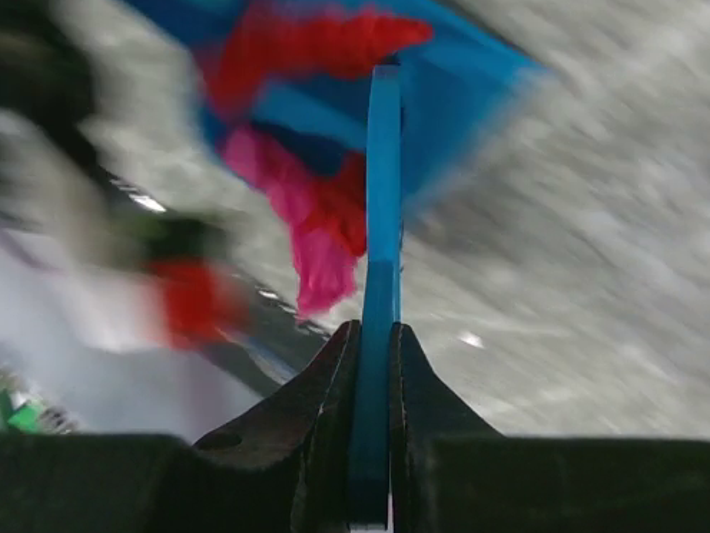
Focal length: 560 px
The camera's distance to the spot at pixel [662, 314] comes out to 23 centimeters.
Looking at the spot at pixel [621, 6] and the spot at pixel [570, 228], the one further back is the spot at pixel [570, 228].
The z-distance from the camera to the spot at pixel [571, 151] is 21 centimeters.
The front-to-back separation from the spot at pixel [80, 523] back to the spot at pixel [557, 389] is 25 centimeters.
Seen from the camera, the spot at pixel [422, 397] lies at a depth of 9 centimeters.
